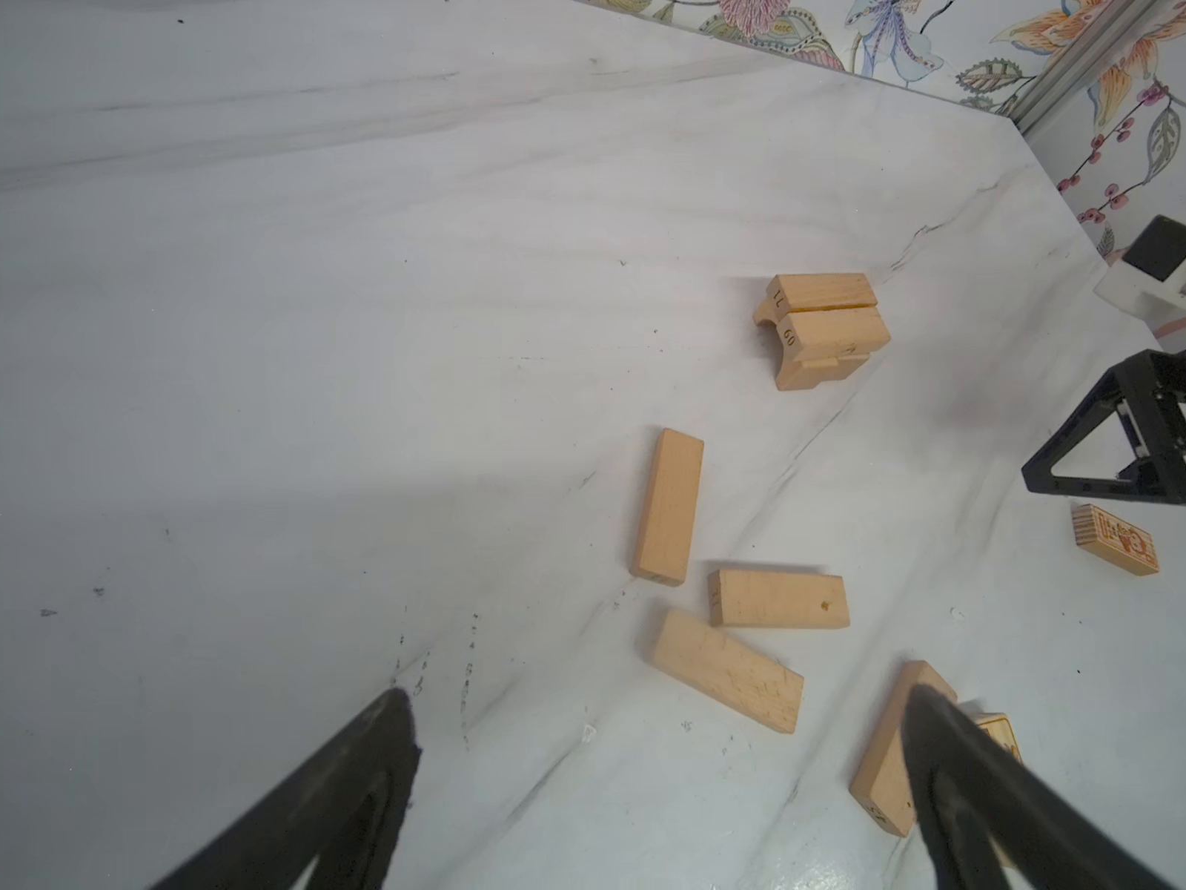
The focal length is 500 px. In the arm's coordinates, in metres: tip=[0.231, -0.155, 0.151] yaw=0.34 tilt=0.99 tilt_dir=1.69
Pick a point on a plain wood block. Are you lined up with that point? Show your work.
Plain wood block: pixel (670, 505)
Spot straight below the gripper: (546, 720)
Offset right in the image ≈ 0.053 m
Offset up in the image ≈ 0.092 m
Image right, in the arm's axes = (cos(yaw), sin(yaw)) = (cos(0.34), sin(0.34)) = (0.943, 0.333)
Image up, in the arm's axes = (-sin(yaw), cos(yaw)) = (-0.333, 0.943)
Move = offset right × image right + offset up × image up = 0.053 × (0.943, 0.333) + 0.092 × (-0.333, 0.943) = (0.019, 0.104) m
New position = tip + move = (0.231, -0.155) + (0.019, 0.104) = (0.250, -0.051) m
Length of the move = √(0.019² + 0.104²) = 0.106 m
Lined up (within 0.02 m)? 0.106 ≥ 0.02, so no
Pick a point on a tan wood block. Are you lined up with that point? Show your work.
Tan wood block: pixel (1105, 535)
Spot straight below the gripper: (546, 720)
Offset right in the image ≈ 0.389 m
Offset up in the image ≈ 0.108 m
Image right, in the arm's axes = (cos(yaw), sin(yaw)) = (cos(0.34), sin(0.34)) = (0.943, 0.333)
Image up, in the arm's axes = (-sin(yaw), cos(yaw)) = (-0.333, 0.943)
Move = offset right × image right + offset up × image up = 0.389 × (0.943, 0.333) + 0.108 × (-0.333, 0.943) = (0.331, 0.231) m
New position = tip + move = (0.231, -0.155) + (0.331, 0.231) = (0.562, 0.076) m
Length of the move = √(0.331² + 0.231²) = 0.404 m
Lined up (within 0.02 m)? 0.404 ≥ 0.02, so no
